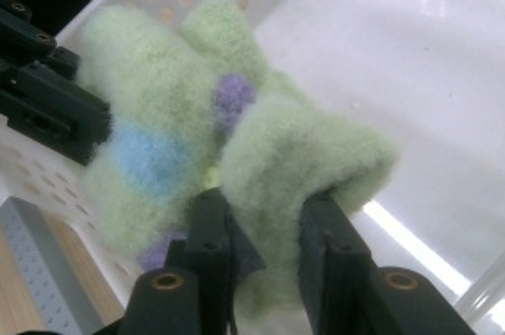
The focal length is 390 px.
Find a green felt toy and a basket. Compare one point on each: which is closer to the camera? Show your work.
Green felt toy: at (213, 114), depth ≈ 9.5 cm
Basket: at (457, 63), depth ≈ 19.4 cm
Comparison: 9.5 < 19.4
Closer to the camera: green felt toy
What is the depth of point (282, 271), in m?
0.096
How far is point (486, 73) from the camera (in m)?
0.186
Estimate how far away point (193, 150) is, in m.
0.095
